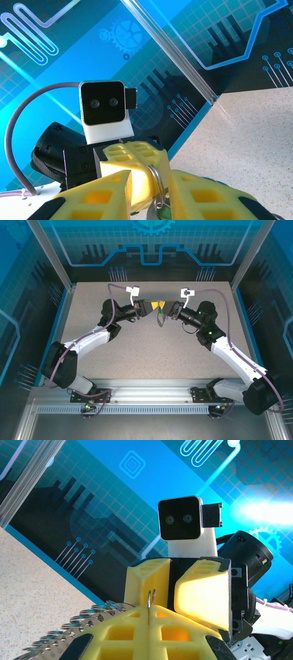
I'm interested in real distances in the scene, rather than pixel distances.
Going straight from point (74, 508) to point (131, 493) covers 0.22 m.
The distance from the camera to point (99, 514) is 0.68 m.
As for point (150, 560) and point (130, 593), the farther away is point (150, 560).
